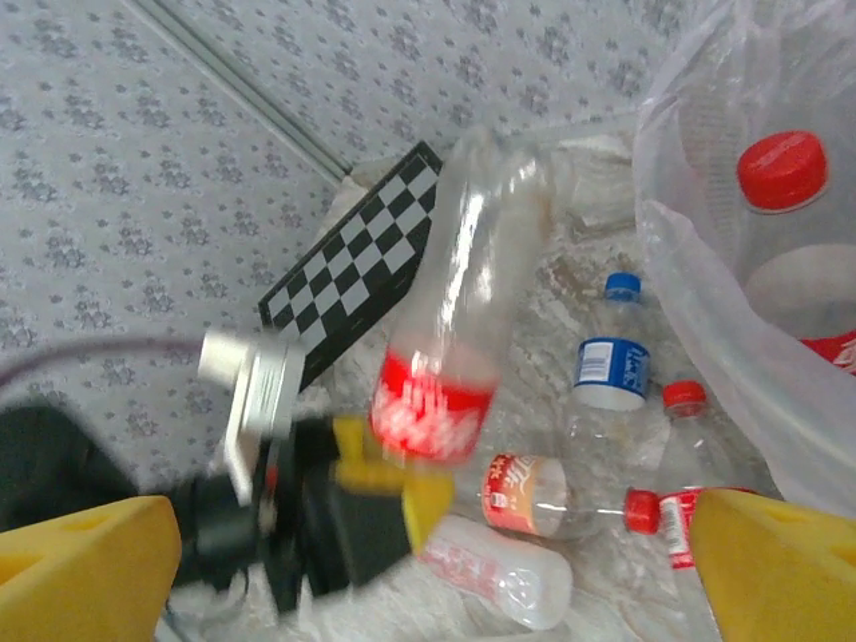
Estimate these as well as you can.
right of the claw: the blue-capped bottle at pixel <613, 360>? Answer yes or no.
yes
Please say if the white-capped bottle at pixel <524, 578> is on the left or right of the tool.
right
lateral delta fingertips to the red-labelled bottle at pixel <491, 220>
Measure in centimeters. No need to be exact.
right 3 centimeters
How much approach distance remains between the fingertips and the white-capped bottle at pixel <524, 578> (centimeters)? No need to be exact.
19 centimeters
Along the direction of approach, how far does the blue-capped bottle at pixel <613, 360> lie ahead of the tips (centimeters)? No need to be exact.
29 centimeters
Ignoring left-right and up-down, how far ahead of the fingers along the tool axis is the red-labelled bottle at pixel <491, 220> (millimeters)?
170 millimeters
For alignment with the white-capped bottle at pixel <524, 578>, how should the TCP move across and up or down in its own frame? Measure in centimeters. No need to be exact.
right 7 centimeters, down 25 centimeters
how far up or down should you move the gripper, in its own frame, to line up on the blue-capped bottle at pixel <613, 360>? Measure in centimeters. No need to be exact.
down 13 centimeters
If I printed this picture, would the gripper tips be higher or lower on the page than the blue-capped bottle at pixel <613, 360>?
lower
